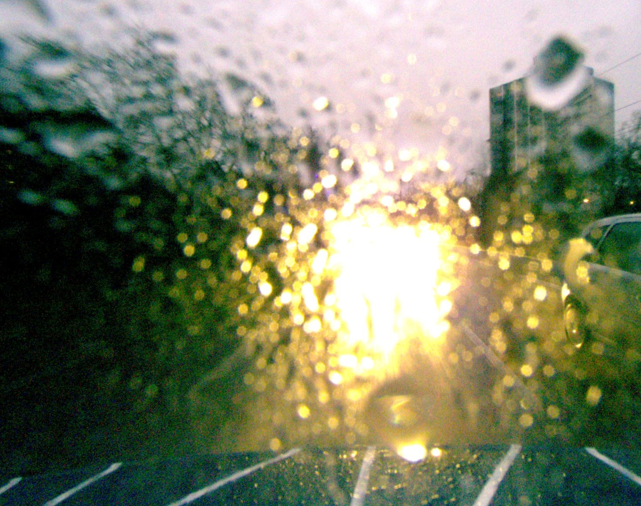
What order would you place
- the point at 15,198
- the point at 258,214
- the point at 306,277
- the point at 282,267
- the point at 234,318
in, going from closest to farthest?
the point at 234,318, the point at 15,198, the point at 306,277, the point at 282,267, the point at 258,214

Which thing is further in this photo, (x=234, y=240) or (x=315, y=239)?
(x=315, y=239)

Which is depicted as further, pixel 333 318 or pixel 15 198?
pixel 15 198

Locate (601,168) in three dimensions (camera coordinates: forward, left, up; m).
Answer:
(42.53, -30.70, 9.15)

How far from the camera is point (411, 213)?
56.4 metres

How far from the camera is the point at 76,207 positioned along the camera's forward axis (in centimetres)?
1460

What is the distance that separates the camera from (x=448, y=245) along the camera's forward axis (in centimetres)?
3121

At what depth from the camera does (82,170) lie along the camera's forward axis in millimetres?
14124

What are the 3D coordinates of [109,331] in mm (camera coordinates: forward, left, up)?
(7089, 3173, -1193)

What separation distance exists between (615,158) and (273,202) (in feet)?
124

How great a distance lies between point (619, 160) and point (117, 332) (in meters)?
51.2

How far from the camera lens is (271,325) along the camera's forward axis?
25.5 ft

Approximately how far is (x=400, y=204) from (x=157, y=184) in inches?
2055

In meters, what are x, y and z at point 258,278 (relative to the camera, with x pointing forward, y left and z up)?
(13.17, 1.78, -0.74)

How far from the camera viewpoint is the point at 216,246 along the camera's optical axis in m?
17.2

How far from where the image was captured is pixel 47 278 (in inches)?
350

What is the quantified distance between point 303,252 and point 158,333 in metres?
17.4

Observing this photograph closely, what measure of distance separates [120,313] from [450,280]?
27.7 feet

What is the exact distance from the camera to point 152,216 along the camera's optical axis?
57.4ft

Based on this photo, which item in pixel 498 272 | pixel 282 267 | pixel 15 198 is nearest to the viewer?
pixel 15 198

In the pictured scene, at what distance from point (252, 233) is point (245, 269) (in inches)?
311

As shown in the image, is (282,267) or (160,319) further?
(282,267)

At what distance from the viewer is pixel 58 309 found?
7.99m
